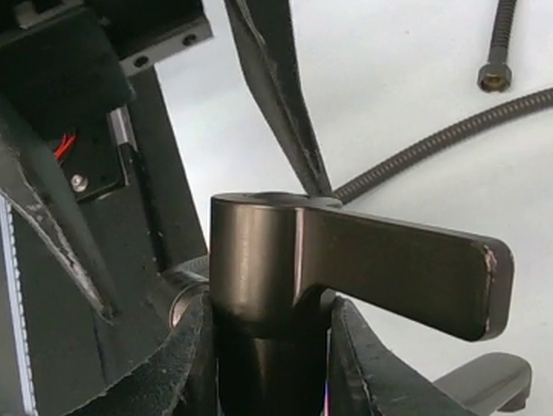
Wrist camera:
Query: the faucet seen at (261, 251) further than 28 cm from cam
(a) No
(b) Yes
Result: a
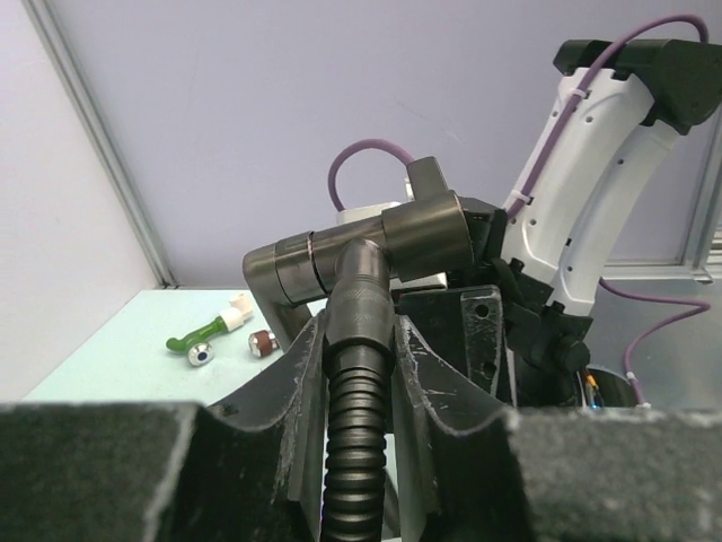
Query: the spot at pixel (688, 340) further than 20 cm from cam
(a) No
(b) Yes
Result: b
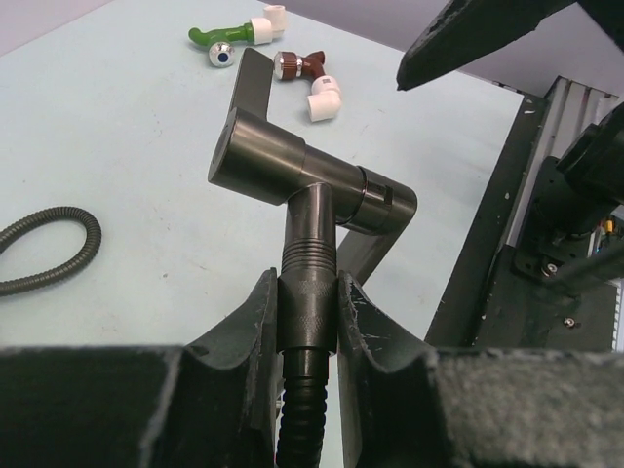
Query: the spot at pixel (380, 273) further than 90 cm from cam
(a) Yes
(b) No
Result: b
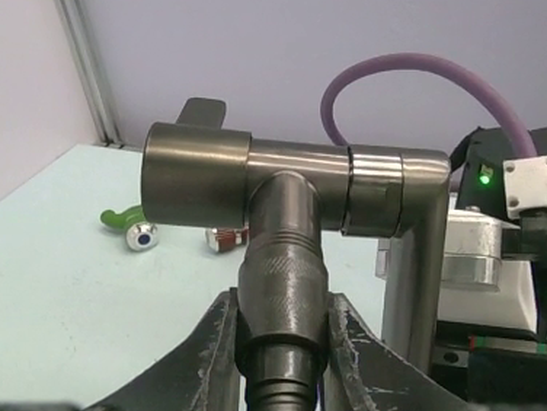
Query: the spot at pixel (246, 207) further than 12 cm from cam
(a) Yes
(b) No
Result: a
